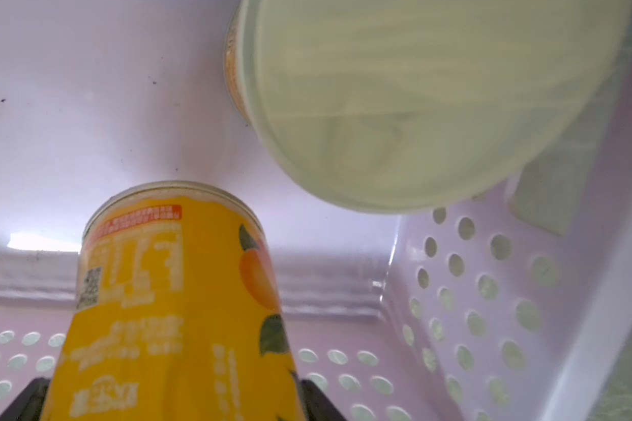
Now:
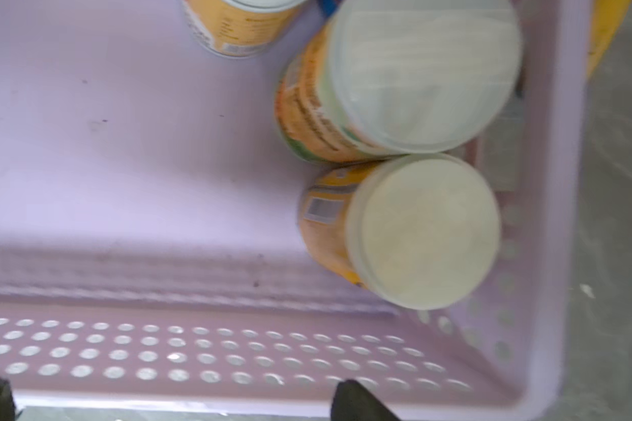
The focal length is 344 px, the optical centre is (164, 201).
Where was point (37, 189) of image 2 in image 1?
out of view
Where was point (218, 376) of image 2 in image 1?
out of view
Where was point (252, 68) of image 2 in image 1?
[195, 5]
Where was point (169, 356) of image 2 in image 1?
hidden
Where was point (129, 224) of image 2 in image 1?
[55, 223]
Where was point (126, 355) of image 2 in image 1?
hidden
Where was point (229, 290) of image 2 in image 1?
hidden
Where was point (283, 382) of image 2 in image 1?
out of view
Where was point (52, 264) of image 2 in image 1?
out of view
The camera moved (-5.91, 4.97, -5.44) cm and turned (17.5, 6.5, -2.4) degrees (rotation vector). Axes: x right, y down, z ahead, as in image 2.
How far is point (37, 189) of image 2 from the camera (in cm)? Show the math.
In image 1: out of view, so can't triangulate
Depth by eye ≈ 22.0 cm
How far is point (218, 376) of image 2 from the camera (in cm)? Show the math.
In image 1: out of view, so can't triangulate
Depth by eye ≈ 16.3 cm
